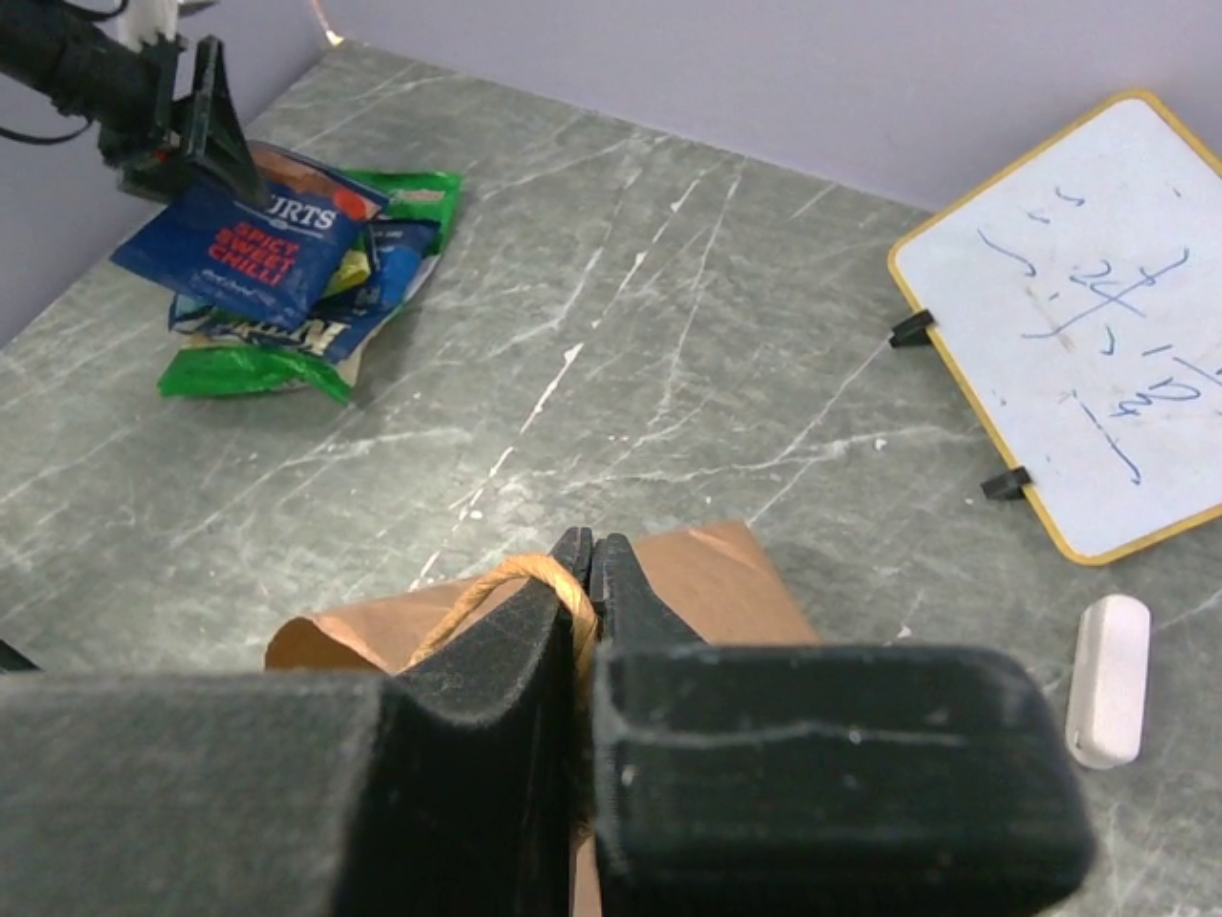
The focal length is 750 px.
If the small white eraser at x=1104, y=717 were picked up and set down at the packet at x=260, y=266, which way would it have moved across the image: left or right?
Left
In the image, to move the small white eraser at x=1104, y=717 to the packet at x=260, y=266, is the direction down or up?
Up
